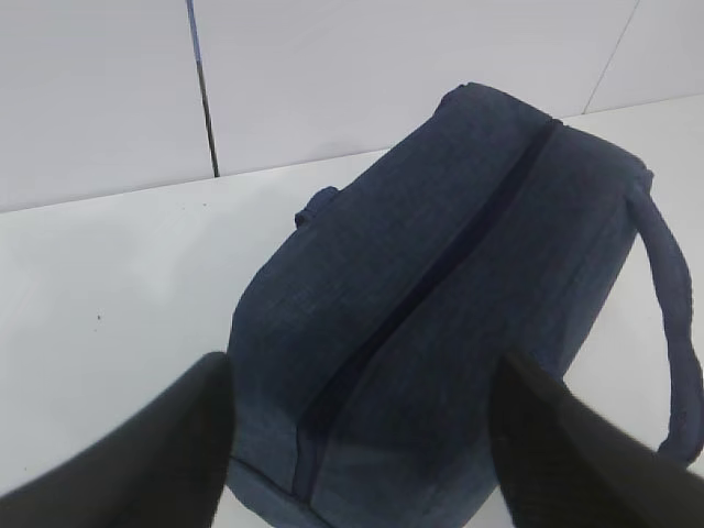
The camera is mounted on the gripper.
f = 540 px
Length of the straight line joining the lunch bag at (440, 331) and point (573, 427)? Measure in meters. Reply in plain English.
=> Straight line: 0.085 m.
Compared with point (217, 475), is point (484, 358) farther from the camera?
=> yep
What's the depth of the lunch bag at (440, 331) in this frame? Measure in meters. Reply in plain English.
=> The depth is 0.170 m.
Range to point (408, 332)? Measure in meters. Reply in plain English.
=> Looks like 0.169 m.
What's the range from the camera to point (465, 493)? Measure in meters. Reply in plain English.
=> Its depth is about 0.175 m.
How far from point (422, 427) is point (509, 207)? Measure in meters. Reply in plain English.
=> That's roughly 0.090 m.
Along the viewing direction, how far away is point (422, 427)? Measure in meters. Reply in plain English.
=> That's 0.158 m.
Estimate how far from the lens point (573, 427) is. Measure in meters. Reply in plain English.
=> 0.086 m.
